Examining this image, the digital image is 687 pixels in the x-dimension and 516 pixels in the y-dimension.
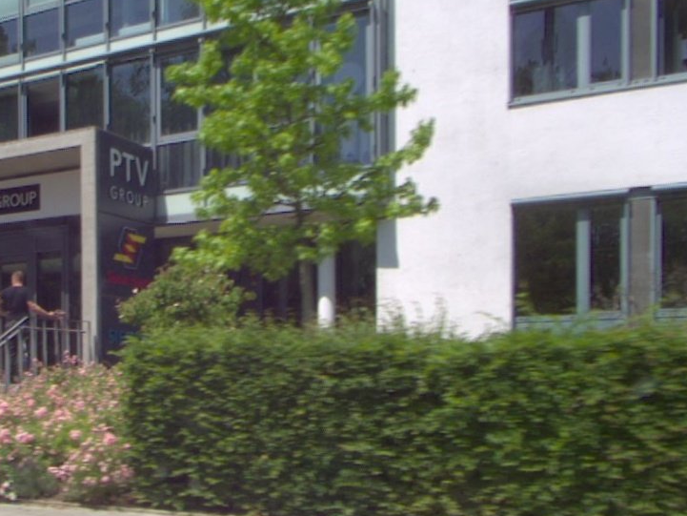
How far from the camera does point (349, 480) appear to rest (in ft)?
28.1

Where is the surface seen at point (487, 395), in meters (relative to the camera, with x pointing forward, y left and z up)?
(8.23, -1.16, -1.12)

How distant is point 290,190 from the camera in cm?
1081

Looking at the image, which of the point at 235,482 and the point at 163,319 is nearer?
the point at 235,482

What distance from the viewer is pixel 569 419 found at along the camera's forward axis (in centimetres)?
799

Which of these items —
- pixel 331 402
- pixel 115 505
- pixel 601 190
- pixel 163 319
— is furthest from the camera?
pixel 601 190

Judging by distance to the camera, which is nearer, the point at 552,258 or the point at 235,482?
the point at 235,482

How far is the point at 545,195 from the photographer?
1627 centimetres

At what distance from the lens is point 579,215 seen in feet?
52.7

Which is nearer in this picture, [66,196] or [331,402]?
[331,402]

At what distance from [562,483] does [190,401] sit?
344 cm

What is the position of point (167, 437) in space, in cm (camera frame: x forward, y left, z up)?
(928, 177, -173)

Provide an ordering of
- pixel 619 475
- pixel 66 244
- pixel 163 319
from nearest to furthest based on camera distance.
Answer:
pixel 619 475, pixel 163 319, pixel 66 244

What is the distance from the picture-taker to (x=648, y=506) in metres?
7.73

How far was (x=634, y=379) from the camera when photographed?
7845 millimetres

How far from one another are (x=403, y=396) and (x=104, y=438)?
3260 mm

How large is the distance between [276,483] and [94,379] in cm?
549

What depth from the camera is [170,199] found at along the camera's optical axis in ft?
59.3

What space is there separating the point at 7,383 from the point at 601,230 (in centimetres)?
1138

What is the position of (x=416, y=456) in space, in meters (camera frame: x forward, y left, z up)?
(8.43, -0.63, -1.67)

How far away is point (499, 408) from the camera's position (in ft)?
26.7

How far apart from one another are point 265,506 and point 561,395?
9.36ft

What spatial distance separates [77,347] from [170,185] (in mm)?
4506
